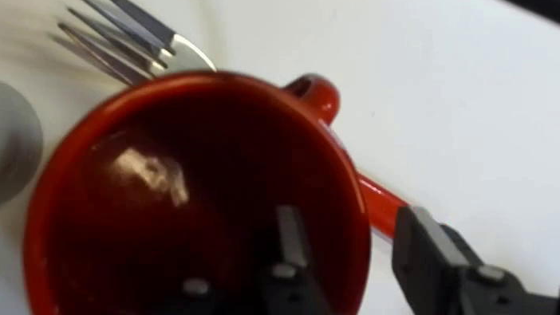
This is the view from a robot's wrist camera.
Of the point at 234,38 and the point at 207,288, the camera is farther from the point at 234,38.
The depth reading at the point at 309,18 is 25.7cm.
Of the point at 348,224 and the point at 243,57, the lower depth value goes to the point at 348,224.
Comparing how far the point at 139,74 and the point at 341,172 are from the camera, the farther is the point at 139,74.
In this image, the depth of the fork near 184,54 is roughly 23.1cm.
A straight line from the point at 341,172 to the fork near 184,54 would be 9.9cm long.
